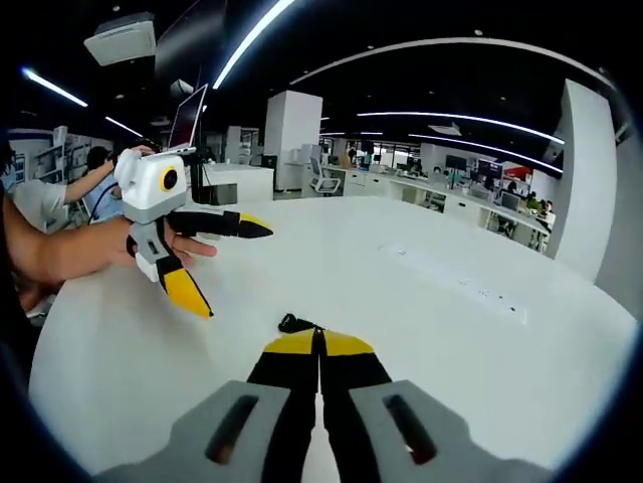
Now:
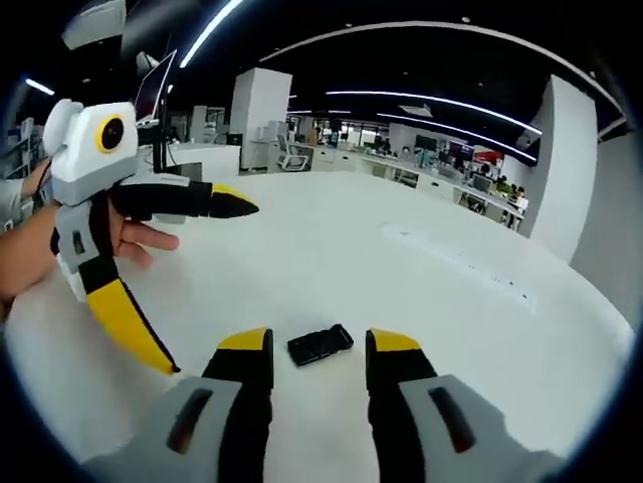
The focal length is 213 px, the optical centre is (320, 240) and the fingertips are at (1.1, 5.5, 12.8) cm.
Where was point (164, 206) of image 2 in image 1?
[205, 228]
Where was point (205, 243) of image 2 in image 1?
[236, 253]
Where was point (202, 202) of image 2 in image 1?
[233, 227]
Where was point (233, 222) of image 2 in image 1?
[257, 241]
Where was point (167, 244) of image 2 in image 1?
[207, 252]
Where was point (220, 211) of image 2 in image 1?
[246, 233]
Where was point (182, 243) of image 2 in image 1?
[218, 252]
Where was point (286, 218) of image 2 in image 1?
[302, 239]
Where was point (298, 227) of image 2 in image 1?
[309, 247]
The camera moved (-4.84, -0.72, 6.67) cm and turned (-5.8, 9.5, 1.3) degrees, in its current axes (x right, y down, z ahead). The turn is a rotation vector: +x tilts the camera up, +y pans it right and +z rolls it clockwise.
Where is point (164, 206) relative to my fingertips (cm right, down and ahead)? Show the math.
In image 1: (205, 228)
Lens distortion: too large to triangulate
Estimated depth: about 14.0 cm
Right of the camera: about -13.0 cm
Down from the camera: about -2.8 cm
From the fingertips = (right, down, depth) - fingertips = (-13.0, -2.8, 14.0) - (1.1, 5.5, 12.8) = (-14.1, -8.3, 1.2) cm
Between the fingers? no
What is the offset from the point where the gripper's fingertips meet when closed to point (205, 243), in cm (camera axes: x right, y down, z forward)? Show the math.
In image 1: (236, 253)
Lens distortion: too large to triangulate
Estimated depth: about 22.2 cm
Right of the camera: about -13.4 cm
Down from the camera: about 0.3 cm
From the fingertips = (right, down, depth) - fingertips = (-13.4, 0.3, 22.2) - (1.1, 5.5, 12.8) = (-14.5, -5.2, 9.4) cm
Between the fingers? no
